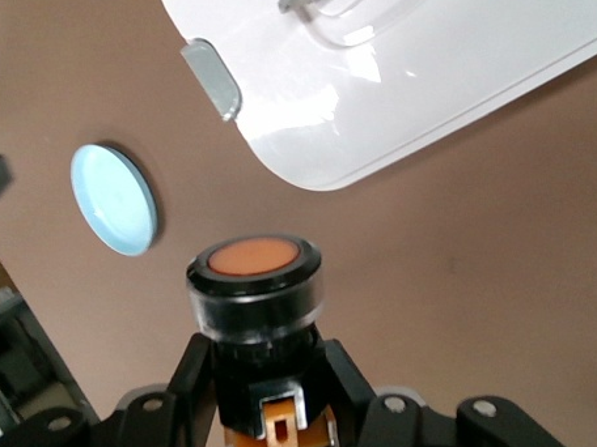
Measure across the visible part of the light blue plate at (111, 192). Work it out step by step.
Real size ≈ 18.7 cm
Opposite edges: (80, 147), (147, 247)
Size in the image = sqrt((147 - 80)^2 + (247 - 147)^2) = 120 px
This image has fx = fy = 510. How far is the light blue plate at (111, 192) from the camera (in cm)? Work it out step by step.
Distance from the camera = focal length * real size / size in the image = 510 * 18.7 / 120 = 79.5 cm
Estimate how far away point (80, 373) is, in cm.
115.1
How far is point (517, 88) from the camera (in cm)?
27.5
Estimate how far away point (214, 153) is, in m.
0.64
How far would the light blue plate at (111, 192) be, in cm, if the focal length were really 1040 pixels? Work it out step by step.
Distance from the camera = focal length * real size / size in the image = 1040 * 18.7 / 120 = 162.1 cm
